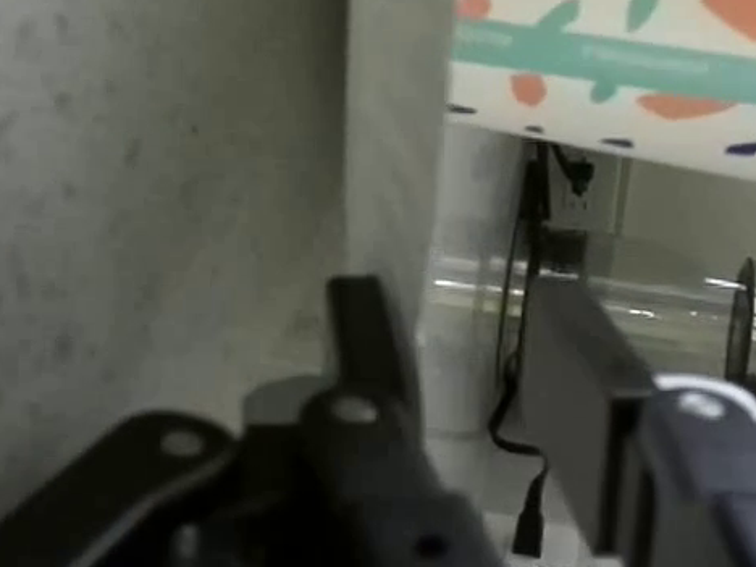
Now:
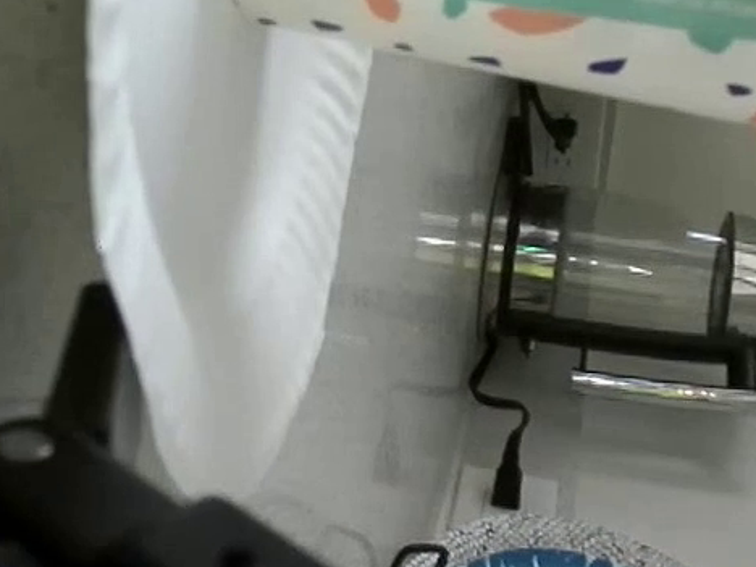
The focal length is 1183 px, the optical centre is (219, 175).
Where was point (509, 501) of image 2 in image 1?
[531, 549]
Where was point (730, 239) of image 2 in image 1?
[749, 286]
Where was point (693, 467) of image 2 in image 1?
hidden
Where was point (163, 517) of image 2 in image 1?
on the gripper
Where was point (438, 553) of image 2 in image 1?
out of view
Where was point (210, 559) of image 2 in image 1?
on the gripper
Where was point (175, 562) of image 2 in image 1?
on the gripper
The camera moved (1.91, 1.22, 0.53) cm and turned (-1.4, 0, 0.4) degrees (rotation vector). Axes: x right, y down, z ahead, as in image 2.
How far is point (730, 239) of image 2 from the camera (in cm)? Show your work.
Same point in image 1: (749, 286)
Lens distortion: small
Corrected for the turn = (749, 286) rotated by (1.4, 0, -0.4) degrees = (749, 253)
Parallax in x = 749 - 730 = 19 px
Pixels from centre = 749 - 219 = 530 px
Depth = (focal length · move right - pixels from centre · move ahead) / parallax = (1183 · 1.91 - 530 · 0.53) / 19 = (2259.53 - 280.9) / 19 = 1978.63 / 19 = 104.1 cm
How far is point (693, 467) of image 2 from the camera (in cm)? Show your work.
Same point in image 1: hidden, so can't triangulate
Depth by eye ≈ 104.1 cm
